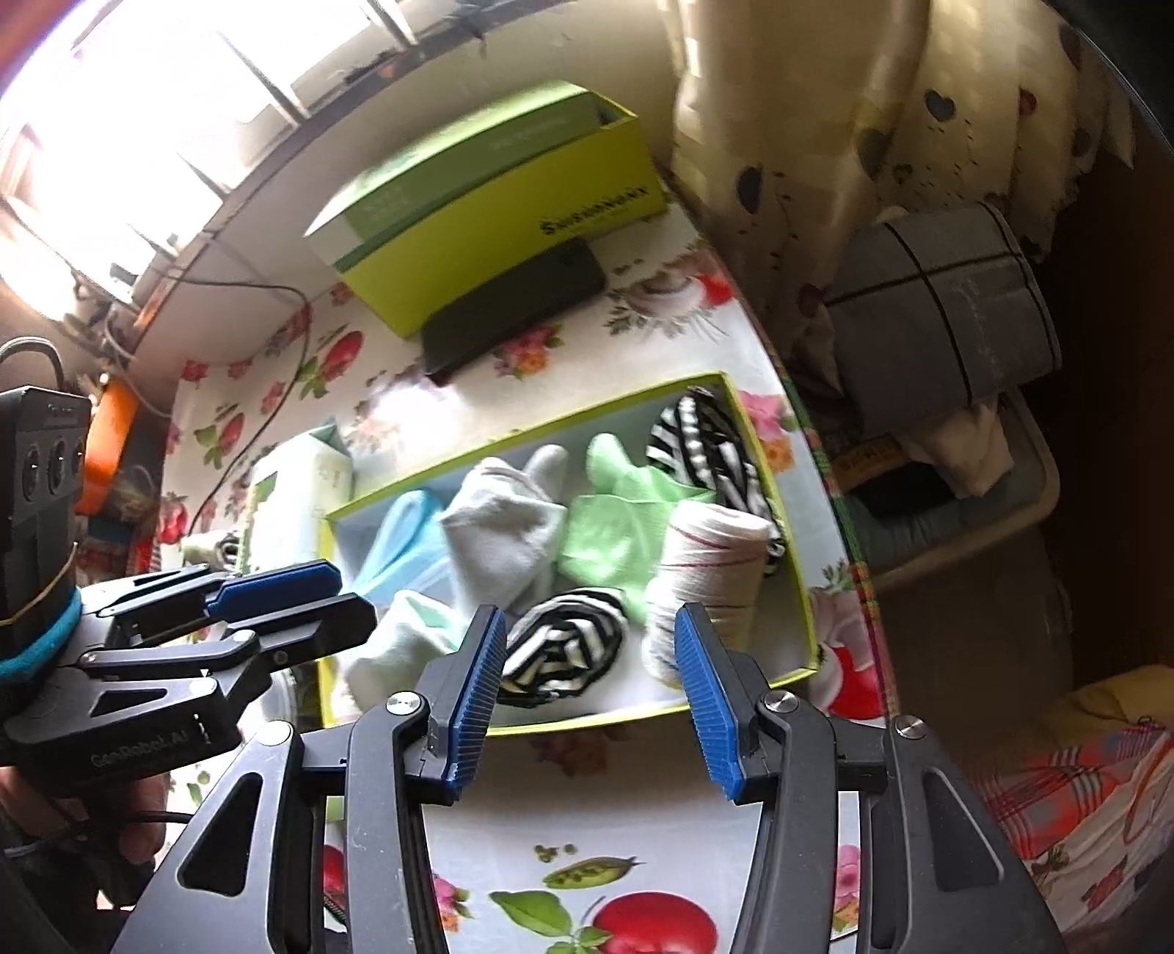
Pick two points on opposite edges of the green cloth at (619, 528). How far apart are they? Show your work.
True span ≈ 6.7 cm
Edges: (587, 585), (655, 467)
Span in pixels = √((655 - 587)² + (585 - 467)²) = 136 px
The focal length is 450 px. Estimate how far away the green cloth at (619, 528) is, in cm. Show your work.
Depth = focal length × true span / span in pixels = 450 × 6.7 / 136 = 22.2 cm
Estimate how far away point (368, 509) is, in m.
0.287
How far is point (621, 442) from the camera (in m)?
0.252
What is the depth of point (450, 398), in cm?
32.8
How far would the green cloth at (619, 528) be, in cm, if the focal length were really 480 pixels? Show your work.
Depth = focal length × true span / span in pixels = 480 × 6.7 / 136 = 23.6 cm
